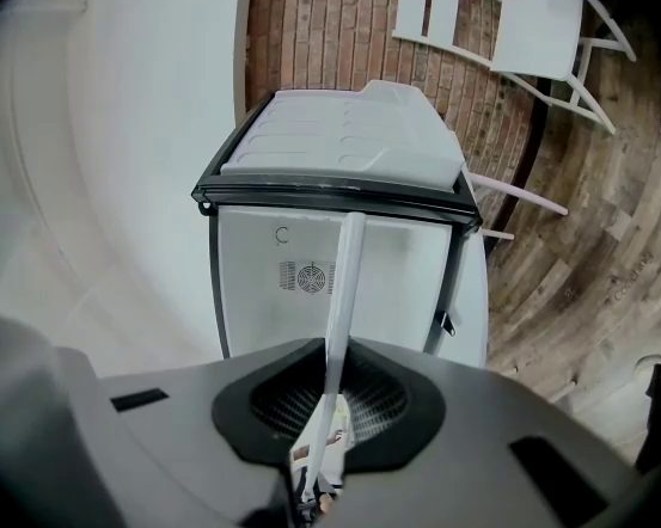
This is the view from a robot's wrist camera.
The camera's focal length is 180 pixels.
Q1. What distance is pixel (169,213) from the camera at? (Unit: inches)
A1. 32.2 in, roughly.

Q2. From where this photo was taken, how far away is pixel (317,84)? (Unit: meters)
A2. 0.521 m or so.

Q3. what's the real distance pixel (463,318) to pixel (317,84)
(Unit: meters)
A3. Around 0.898 m, point to point.

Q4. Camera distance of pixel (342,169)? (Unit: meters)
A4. About 0.230 m.

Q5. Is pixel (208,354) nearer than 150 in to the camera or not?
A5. yep

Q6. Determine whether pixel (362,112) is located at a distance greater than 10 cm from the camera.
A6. yep

